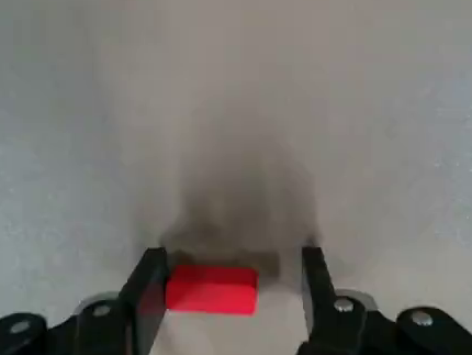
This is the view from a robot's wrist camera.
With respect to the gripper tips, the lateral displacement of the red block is 14 millimetres left.
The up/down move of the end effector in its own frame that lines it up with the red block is 4 millimetres down.
